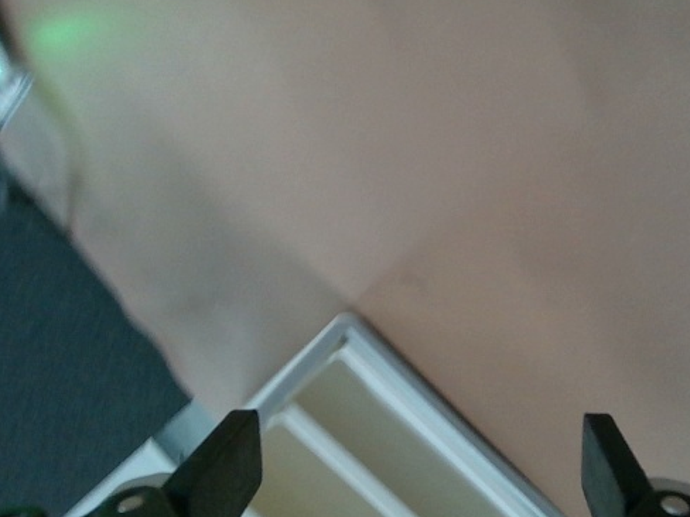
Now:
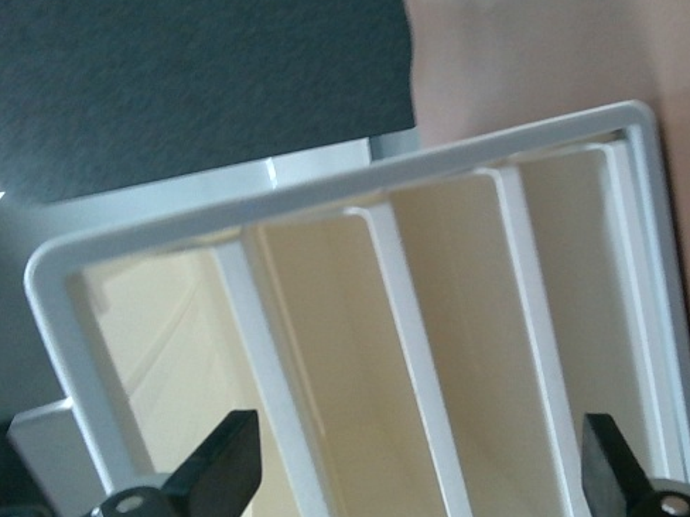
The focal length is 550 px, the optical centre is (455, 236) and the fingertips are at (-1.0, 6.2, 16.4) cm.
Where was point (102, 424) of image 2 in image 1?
out of view
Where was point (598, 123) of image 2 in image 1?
[329, 339]
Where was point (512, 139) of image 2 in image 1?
[288, 378]
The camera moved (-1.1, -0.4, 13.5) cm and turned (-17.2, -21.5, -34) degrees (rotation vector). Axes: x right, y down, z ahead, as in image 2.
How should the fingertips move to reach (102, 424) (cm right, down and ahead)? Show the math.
In image 1: out of view, so can't triangulate
Depth by eye ≈ 21.5 cm
Right of the camera ≈ -14.0 cm
Down from the camera ≈ 7.5 cm
From the fingertips = (right, down, depth) − fingertips = (-14.0, 7.5, 21.5) − (-1.0, 6.2, 16.4) = (-13.0, 1.3, 5.1) cm
Between the fingers? no
